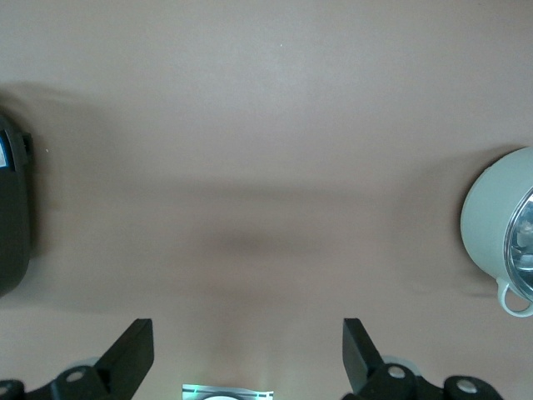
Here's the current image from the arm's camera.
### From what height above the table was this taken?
The camera is at 21.9 inches.

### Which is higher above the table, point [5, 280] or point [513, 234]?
Point [513, 234] is higher.

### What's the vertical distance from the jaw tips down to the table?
The drop is 16.4 inches.

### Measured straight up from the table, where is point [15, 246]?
It's 3.0 inches up.

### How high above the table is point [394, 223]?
It's 0.0 inches up.

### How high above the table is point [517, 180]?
Its height is 3.6 inches.

